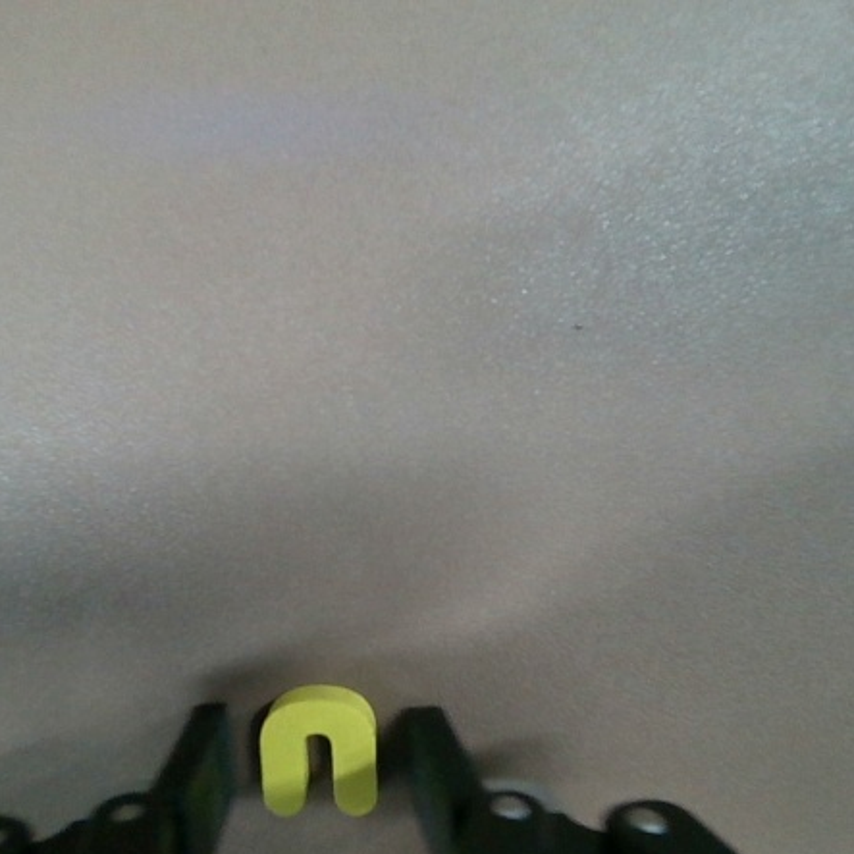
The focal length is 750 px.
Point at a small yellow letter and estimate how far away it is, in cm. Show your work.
Pixel: (326, 712)
Edges: (260, 751), (374, 749)
Apparent span = √((374 − 260)² + (751 − 749)²) = 114 px
Real span ≈ 2.2 cm
Depth = focal length × real span / apparent span = 750 × 2.2 / 114 = 14.5 cm
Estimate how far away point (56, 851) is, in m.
0.113
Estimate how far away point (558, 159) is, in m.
0.139
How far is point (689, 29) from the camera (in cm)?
13.5
